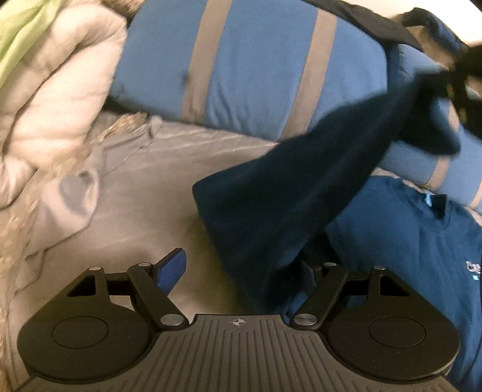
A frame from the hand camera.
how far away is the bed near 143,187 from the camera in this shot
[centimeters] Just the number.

27.7

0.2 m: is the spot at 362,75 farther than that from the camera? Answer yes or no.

yes

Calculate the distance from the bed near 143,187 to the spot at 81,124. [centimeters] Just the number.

17.2

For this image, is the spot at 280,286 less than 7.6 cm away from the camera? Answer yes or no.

no

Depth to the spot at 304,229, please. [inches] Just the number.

4.6

